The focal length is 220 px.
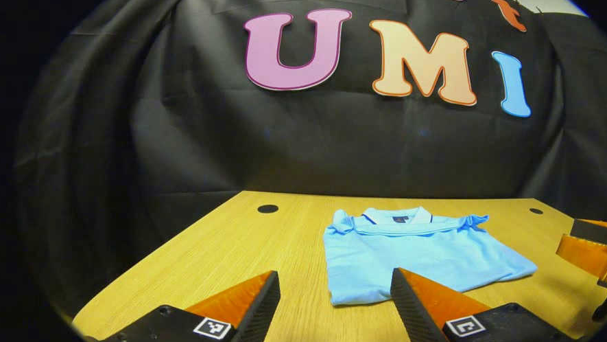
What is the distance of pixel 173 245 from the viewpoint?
0.34 meters

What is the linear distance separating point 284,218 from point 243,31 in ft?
2.07

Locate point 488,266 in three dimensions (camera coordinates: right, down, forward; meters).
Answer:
(0.278, 0.163, 0.215)

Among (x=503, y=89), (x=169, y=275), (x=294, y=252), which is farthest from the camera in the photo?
(x=503, y=89)

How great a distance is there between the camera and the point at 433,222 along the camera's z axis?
0.41m

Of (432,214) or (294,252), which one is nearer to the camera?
(294,252)

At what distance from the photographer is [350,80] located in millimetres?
530

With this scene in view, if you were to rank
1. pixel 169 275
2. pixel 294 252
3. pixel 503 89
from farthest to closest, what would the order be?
pixel 503 89, pixel 294 252, pixel 169 275

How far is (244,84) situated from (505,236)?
80.2 centimetres

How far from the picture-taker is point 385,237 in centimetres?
37.5

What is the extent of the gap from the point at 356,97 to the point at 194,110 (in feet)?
1.58

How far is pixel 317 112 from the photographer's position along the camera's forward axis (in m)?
0.57

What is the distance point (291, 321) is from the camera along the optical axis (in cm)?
18.4

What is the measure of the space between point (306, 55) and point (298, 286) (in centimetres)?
60.1

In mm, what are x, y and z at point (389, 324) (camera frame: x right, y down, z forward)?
(85, 186, 166)

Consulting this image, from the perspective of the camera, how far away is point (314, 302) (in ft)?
0.71

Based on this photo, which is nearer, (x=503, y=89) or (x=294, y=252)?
(x=294, y=252)

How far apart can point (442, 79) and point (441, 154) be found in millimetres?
251

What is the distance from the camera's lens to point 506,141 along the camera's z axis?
0.46 metres

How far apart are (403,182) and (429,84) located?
0.33 metres

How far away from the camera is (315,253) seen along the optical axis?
32.9cm

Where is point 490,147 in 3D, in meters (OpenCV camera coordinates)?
(0.554, -0.096, 0.482)
